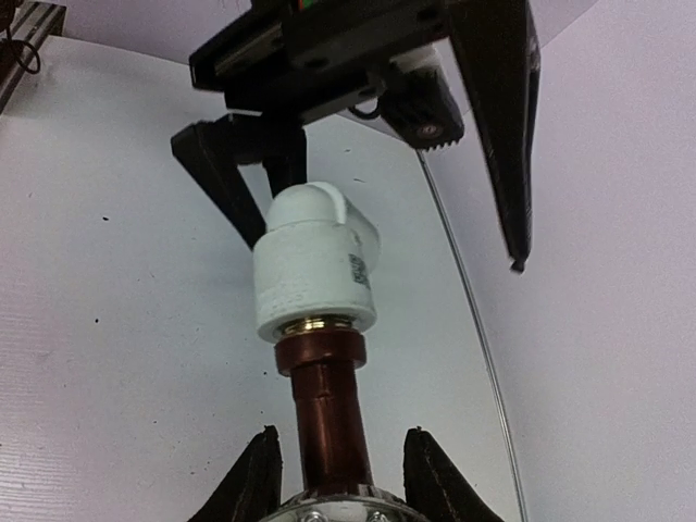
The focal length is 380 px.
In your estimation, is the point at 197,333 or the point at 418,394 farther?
the point at 418,394

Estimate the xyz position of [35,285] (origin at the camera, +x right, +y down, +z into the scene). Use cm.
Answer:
(-26.8, 2.1, 25.4)

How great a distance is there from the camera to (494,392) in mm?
545

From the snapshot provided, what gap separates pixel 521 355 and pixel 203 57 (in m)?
0.610

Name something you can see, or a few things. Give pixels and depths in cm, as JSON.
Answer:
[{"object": "white pipe fitting", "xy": [313, 272], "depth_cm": 10.7}, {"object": "dark reddish-brown faucet", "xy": [330, 419], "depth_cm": 9.4}]

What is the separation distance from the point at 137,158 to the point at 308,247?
14.23 inches

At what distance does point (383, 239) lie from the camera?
1.816ft

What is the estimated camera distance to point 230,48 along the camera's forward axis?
11.7 centimetres

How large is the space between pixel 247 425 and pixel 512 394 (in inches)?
17.88

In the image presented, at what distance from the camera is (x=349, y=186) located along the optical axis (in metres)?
0.565

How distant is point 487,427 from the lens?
1.631ft

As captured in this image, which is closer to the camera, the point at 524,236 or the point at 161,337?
the point at 524,236

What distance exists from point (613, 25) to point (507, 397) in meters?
0.691

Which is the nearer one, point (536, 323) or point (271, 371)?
point (271, 371)

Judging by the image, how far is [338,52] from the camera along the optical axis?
0.107 meters

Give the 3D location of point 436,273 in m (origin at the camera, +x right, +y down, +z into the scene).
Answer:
(0.156, 0.019, 0.593)

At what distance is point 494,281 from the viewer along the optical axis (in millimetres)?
627

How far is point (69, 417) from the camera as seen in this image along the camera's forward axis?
8.97 inches
